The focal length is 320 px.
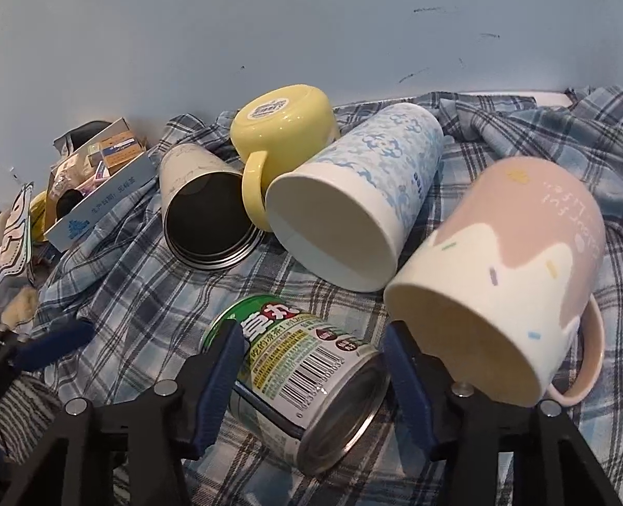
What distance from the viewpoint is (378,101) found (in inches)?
15.00

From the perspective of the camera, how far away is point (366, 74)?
1.175 ft

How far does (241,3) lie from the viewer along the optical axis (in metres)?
0.307

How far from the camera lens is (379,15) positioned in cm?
28.9

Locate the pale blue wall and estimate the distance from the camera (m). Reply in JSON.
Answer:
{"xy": [260, 2], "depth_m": 0.304}

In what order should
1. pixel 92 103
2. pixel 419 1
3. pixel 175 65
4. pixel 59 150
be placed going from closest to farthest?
pixel 419 1 → pixel 175 65 → pixel 92 103 → pixel 59 150

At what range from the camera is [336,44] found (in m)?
0.334

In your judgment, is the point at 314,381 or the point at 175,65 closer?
the point at 314,381

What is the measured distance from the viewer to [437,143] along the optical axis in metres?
0.213

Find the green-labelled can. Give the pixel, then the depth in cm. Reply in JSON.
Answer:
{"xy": [306, 365], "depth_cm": 11.3}

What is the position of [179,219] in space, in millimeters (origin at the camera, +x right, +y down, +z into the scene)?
(-105, -26, 236)

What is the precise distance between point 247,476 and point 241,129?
0.236 meters

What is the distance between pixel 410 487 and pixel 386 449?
0.081 ft

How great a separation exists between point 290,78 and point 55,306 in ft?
1.392

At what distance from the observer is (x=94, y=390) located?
0.728 ft

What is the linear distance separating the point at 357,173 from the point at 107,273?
0.306 meters

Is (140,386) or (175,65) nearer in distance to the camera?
(140,386)

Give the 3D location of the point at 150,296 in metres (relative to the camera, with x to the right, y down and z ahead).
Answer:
(-0.144, 0.040, 0.259)

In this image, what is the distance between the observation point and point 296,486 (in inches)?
5.34
